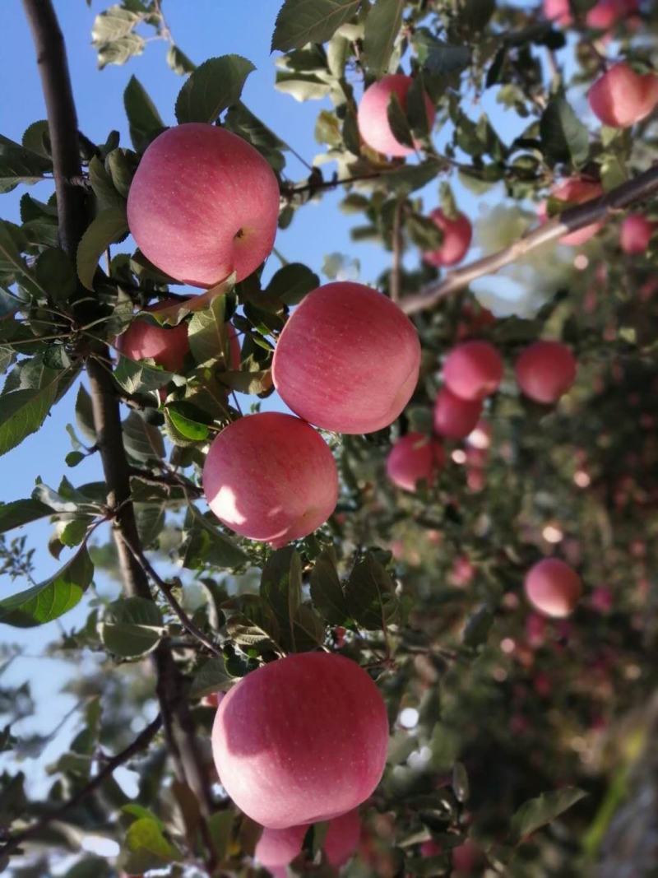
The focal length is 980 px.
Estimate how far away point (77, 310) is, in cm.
49.9
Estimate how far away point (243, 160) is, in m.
0.478
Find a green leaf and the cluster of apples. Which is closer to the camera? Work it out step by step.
Green leaf: at (284, 588), depth ≈ 49.1 cm
Cluster of apples: at (470, 397), depth ≈ 107.1 cm
Comparison: 49.1 < 107.1
Answer: green leaf
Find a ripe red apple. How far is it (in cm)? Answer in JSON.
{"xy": [302, 740], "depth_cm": 47.2}
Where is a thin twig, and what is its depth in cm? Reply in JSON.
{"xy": [172, 600], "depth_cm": 53.8}
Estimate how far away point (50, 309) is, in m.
0.478
